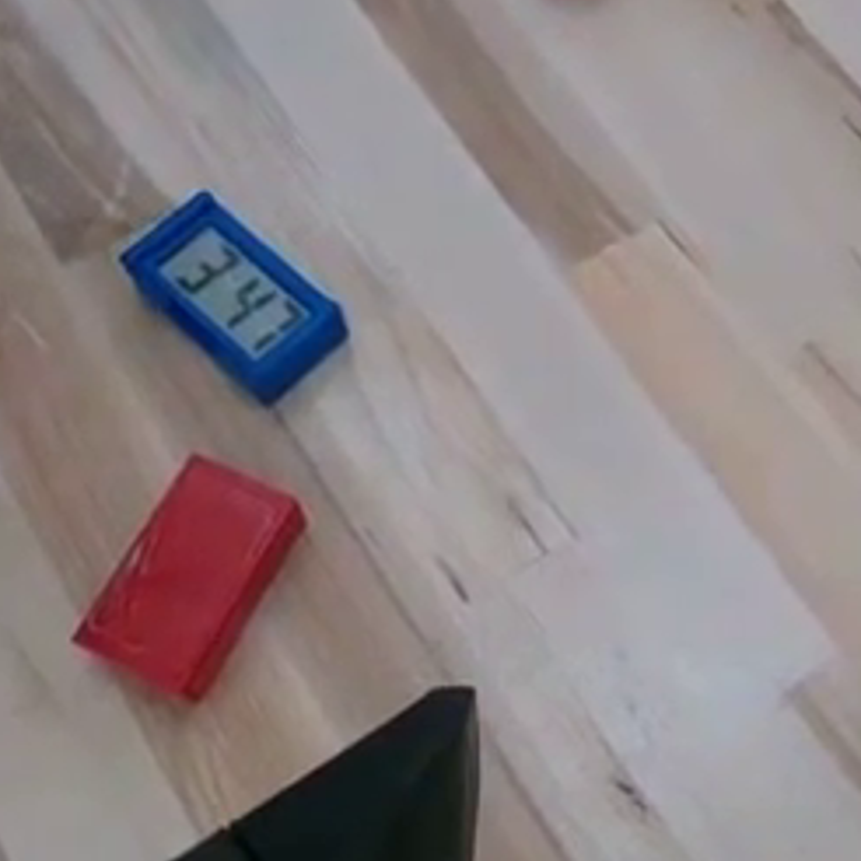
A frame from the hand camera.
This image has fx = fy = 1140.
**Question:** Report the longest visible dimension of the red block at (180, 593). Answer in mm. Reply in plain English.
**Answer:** 60 millimetres, roughly.

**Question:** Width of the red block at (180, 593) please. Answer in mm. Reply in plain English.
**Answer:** 38 millimetres

